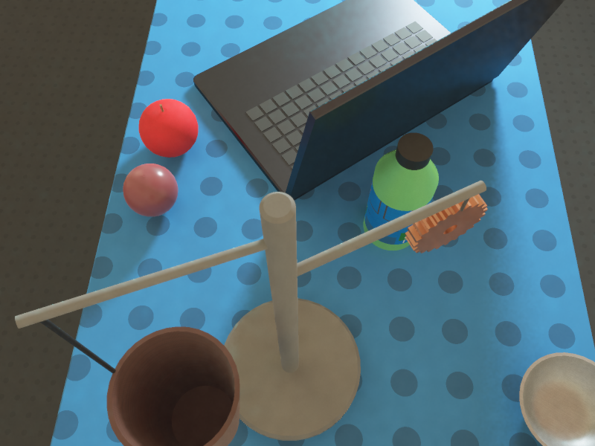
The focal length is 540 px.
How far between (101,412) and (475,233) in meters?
0.415

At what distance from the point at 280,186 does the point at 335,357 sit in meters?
0.197

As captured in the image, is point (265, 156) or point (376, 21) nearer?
point (265, 156)

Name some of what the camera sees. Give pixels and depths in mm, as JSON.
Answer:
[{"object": "gear", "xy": [445, 225], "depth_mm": 363}, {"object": "bottle", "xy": [401, 186], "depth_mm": 480}, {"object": "laptop", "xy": [344, 57], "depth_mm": 688}, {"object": "cup", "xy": [175, 391], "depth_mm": 412}]

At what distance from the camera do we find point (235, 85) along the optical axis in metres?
0.668

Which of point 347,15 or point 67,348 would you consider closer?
point 347,15

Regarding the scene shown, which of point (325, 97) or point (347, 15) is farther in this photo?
point (347, 15)

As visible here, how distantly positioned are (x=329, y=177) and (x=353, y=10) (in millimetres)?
265

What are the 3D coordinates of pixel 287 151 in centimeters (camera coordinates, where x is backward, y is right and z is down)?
(-62.2, -1.1, -8.2)

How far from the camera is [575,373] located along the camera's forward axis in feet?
1.652

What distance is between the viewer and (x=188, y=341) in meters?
0.352

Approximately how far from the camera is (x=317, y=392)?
1.628ft

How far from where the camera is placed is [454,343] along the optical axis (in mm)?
531

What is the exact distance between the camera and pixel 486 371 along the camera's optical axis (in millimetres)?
518

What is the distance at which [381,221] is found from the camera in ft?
1.748

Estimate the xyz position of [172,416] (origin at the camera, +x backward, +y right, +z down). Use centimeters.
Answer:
(-42.0, -9.7, 14.9)

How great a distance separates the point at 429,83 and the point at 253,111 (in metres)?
0.222

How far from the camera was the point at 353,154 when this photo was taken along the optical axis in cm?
58.2
